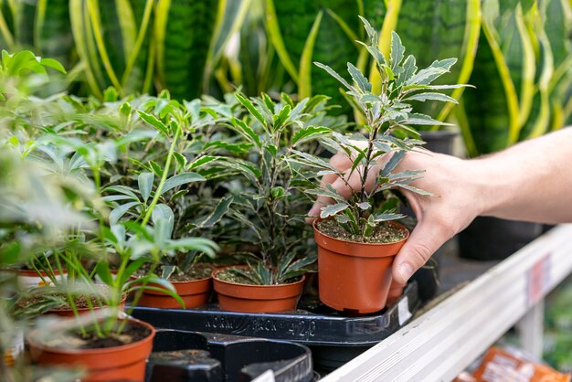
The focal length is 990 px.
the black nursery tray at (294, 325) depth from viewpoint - 0.887 metres
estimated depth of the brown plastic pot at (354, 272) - 0.873 metres
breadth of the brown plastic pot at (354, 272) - 0.065 metres
